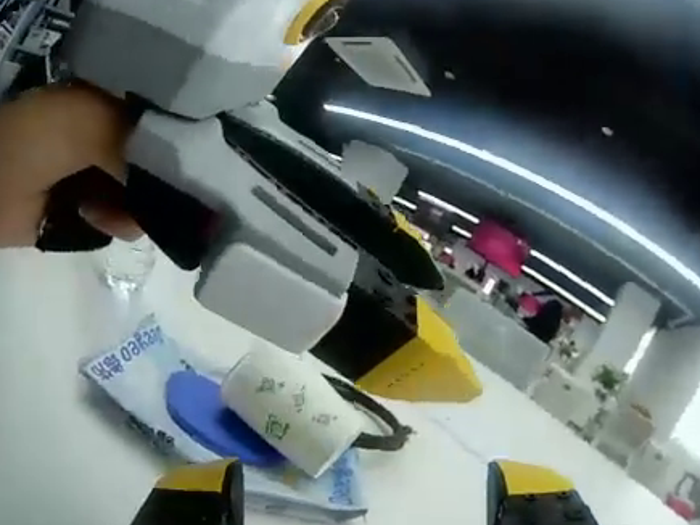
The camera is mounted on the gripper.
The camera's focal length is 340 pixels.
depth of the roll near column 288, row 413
189 millimeters.
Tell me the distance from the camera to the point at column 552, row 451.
523 millimeters.
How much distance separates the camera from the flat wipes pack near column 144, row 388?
191 millimeters.
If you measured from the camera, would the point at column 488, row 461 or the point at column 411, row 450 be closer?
The point at column 411, row 450.
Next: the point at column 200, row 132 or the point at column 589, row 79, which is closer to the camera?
The point at column 200, row 132.
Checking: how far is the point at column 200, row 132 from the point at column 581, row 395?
3551 millimeters.
